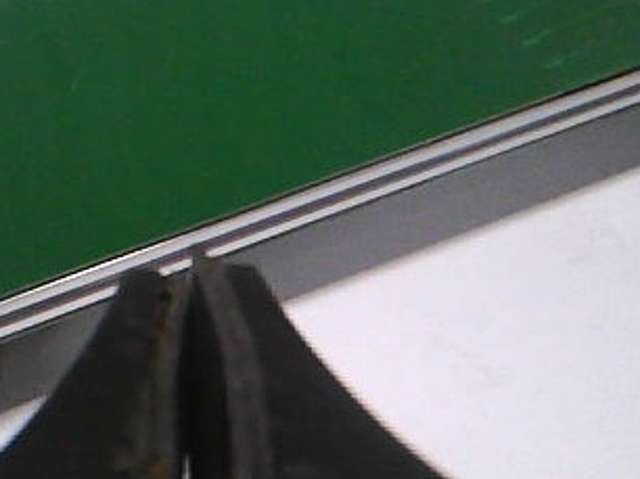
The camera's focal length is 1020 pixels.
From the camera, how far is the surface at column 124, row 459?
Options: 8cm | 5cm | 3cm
8cm
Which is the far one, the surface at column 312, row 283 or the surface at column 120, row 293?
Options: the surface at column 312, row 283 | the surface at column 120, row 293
the surface at column 312, row 283
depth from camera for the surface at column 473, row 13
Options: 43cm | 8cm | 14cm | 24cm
43cm
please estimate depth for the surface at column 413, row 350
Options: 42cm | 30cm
42cm
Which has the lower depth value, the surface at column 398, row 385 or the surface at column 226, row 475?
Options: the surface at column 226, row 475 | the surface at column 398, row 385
the surface at column 226, row 475
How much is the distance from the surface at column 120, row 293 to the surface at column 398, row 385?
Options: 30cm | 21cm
30cm
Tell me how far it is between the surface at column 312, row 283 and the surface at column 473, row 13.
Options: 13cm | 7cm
13cm
